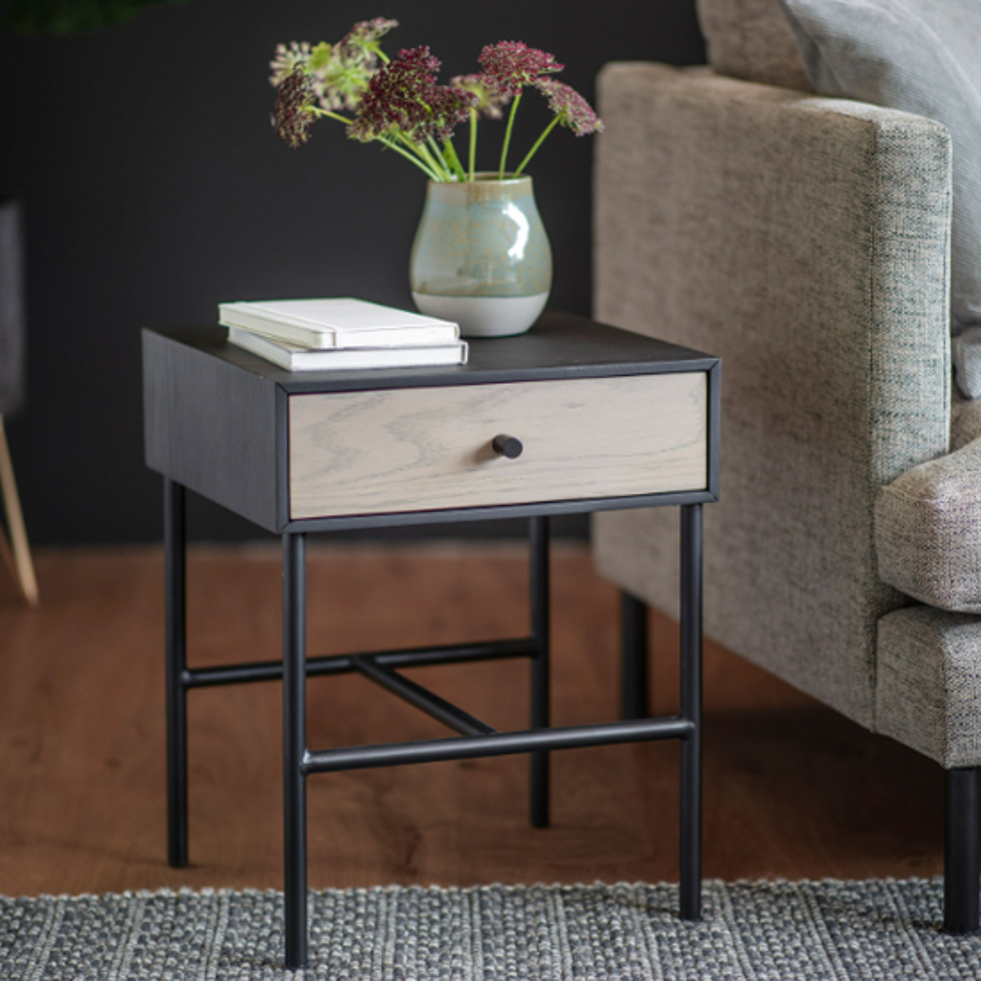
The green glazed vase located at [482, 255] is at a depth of 7.0 ft.
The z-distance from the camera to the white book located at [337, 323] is 6.5 ft.
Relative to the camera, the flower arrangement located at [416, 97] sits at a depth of 6.7 ft.
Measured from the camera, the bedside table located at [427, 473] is 6.5 ft away.
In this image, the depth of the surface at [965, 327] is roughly 7.3 ft.
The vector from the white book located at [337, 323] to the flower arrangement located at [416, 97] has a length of 0.7 ft.
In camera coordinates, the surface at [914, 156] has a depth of 6.8 ft.
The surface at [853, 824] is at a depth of 7.7 ft.
